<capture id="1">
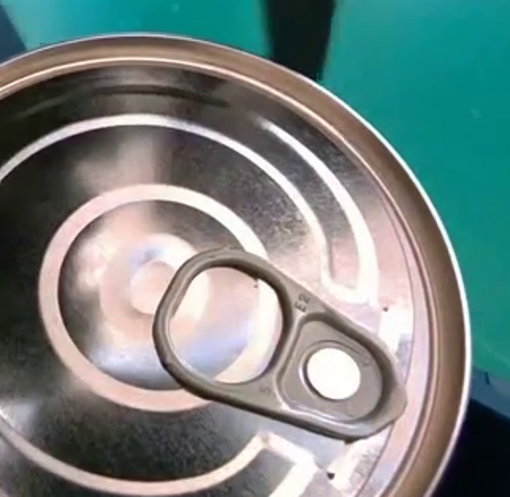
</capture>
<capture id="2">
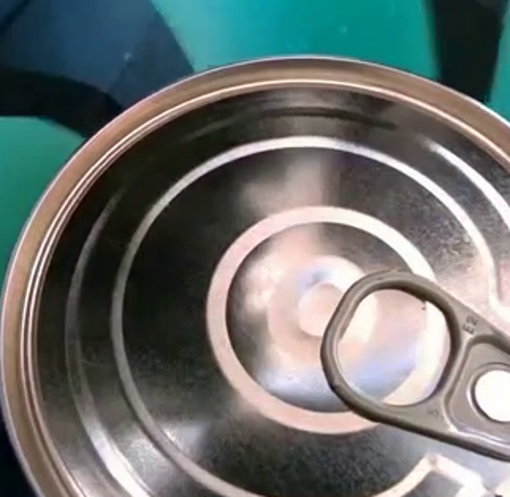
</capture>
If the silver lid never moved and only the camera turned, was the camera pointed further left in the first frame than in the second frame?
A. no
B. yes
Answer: A
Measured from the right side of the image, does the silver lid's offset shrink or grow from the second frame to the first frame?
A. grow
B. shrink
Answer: A
